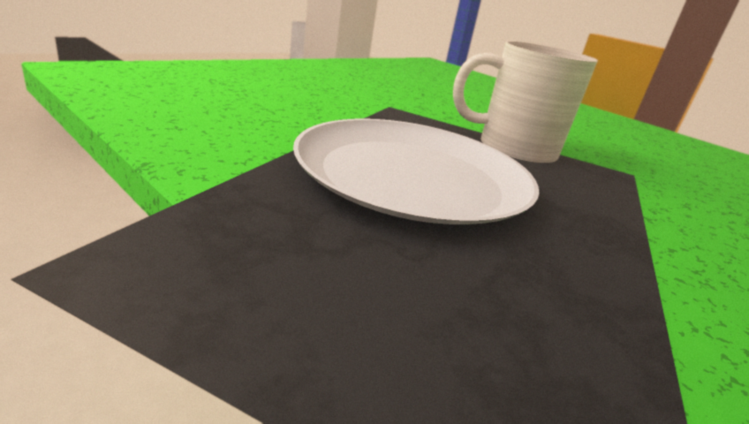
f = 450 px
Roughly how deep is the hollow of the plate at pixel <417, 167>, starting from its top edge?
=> About 0.5 inches.
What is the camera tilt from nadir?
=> About 62 degrees.
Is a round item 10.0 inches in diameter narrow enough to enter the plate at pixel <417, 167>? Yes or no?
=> No.
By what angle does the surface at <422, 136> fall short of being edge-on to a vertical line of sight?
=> About 58 degrees.
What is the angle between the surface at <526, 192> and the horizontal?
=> About 40 degrees.
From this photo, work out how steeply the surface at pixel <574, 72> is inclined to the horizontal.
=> About 89 degrees.
